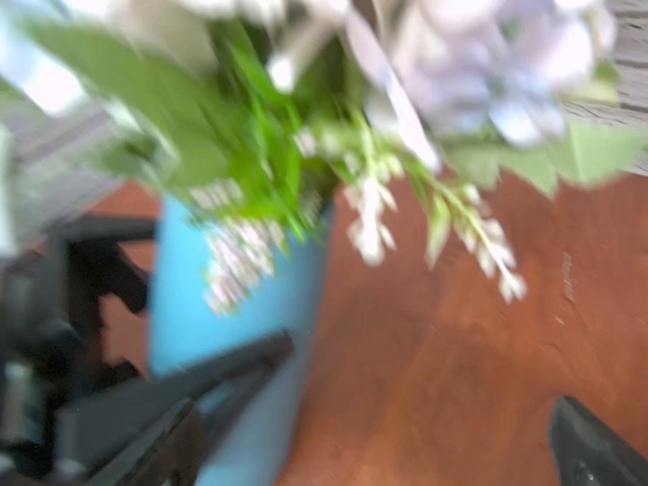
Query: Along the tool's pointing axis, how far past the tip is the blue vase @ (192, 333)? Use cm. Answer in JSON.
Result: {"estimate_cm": 6.0}
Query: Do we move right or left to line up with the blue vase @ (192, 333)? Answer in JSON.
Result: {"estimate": "left"}
